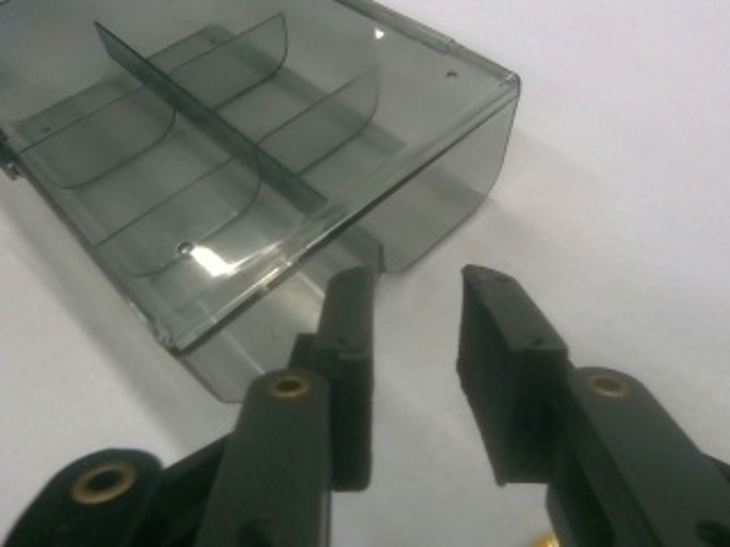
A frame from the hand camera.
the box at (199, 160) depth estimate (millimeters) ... 201
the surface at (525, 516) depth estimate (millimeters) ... 127
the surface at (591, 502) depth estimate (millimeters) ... 60
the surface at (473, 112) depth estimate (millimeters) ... 142
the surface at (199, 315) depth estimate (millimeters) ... 109
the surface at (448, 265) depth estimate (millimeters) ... 170
